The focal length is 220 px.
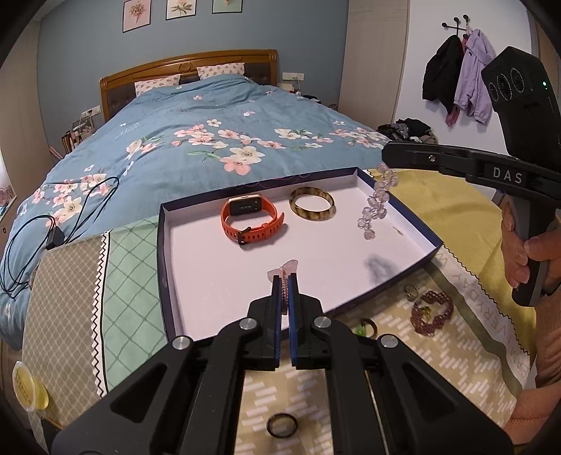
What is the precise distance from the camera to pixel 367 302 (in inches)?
7.43

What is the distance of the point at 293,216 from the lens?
274 millimetres

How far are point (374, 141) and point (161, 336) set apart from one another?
933 millimetres

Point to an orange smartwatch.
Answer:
(250, 221)

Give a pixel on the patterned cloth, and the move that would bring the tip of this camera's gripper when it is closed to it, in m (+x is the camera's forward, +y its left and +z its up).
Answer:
(312, 402), offset (-0.010, -0.023, -0.098)

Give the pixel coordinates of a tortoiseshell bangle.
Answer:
[311,209]

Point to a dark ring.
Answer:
[281, 424]

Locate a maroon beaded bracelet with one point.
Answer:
(431, 313)

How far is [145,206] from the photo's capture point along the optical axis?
365 mm

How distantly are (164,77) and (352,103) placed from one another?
2.028 m

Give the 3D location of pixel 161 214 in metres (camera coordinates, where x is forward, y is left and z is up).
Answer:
(0.223, 0.142, 0.013)

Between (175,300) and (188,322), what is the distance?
0.026 metres

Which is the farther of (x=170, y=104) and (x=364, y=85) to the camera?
(x=364, y=85)

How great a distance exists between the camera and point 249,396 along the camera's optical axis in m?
0.122

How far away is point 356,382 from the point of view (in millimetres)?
48

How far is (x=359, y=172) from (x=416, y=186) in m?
0.143

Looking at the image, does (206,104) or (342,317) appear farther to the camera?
(206,104)

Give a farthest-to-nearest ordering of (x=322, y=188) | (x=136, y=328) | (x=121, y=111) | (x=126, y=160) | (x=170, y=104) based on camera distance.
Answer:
(x=121, y=111) > (x=170, y=104) > (x=126, y=160) > (x=322, y=188) > (x=136, y=328)

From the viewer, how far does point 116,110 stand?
53.77 inches

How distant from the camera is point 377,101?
1.786m

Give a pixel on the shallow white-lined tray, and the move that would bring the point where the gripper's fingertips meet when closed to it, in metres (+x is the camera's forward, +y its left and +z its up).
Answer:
[169,252], offset (0.083, 0.125, 0.005)

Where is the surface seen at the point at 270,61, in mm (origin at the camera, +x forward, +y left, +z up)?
(1703, 125, 1653)

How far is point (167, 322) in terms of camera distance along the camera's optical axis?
132mm
